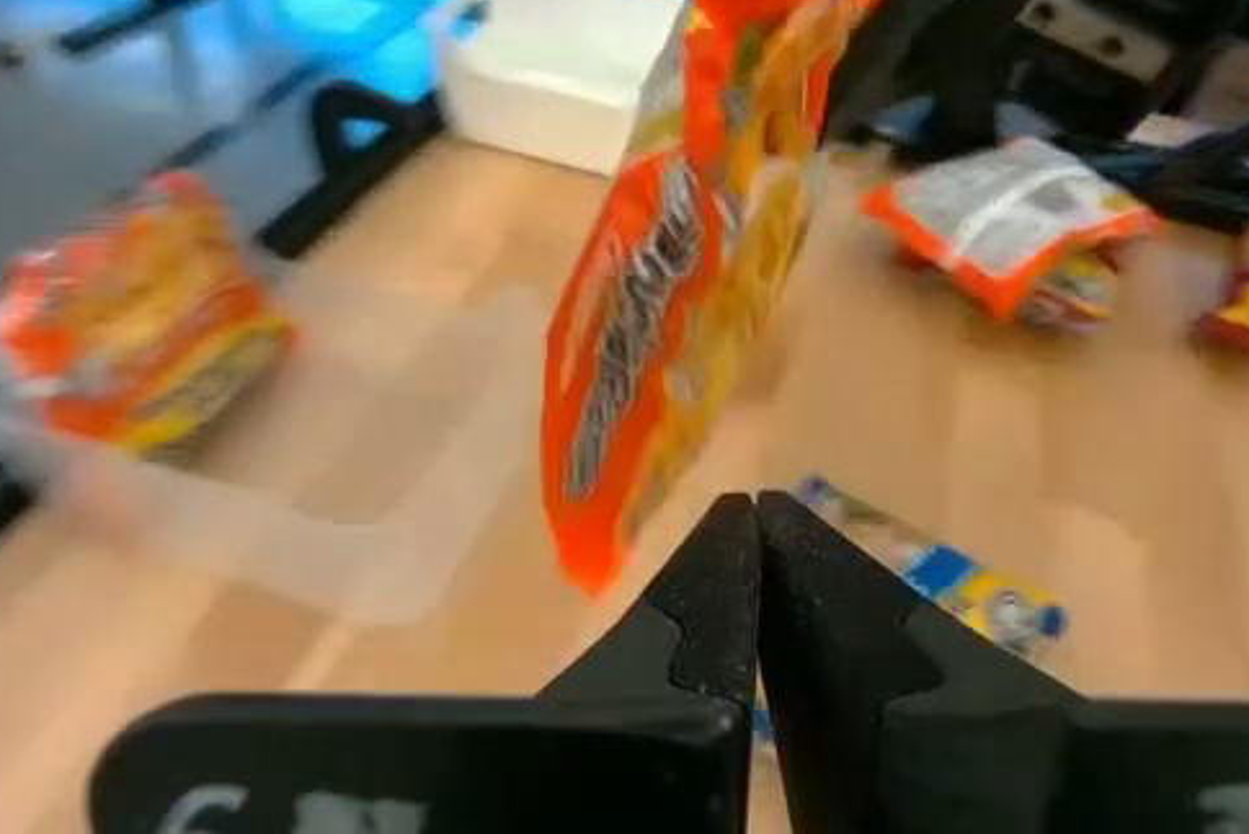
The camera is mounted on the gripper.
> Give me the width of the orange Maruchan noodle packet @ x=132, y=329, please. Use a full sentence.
In reality, the orange Maruchan noodle packet @ x=132, y=329 is 10.4 cm wide.
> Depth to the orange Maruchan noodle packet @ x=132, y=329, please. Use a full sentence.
The estimated depth of the orange Maruchan noodle packet @ x=132, y=329 from the camera is 34.0 cm.
